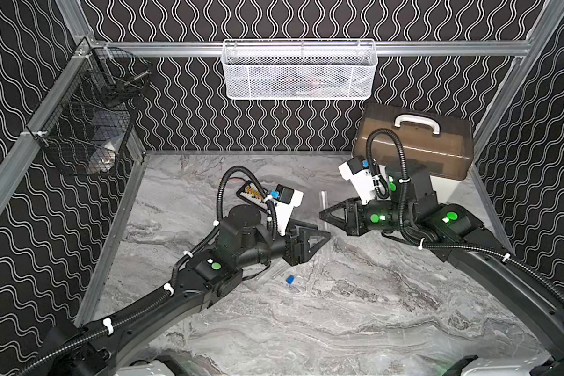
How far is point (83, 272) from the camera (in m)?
0.945
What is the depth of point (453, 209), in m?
0.552
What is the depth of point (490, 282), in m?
0.491
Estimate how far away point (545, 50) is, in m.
0.928
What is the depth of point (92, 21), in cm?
90.9
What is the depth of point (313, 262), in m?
0.971
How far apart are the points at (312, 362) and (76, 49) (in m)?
0.984
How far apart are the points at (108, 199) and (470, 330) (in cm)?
107.3
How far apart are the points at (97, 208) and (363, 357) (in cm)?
83.4
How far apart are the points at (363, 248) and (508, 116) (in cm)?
61.3
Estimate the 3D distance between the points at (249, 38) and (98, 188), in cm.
61.3
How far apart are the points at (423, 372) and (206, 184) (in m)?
0.806
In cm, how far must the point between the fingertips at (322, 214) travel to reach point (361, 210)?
10.2
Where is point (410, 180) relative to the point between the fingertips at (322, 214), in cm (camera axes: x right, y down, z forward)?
12.2, -6.7, -17.6
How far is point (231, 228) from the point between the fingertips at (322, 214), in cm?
23.1
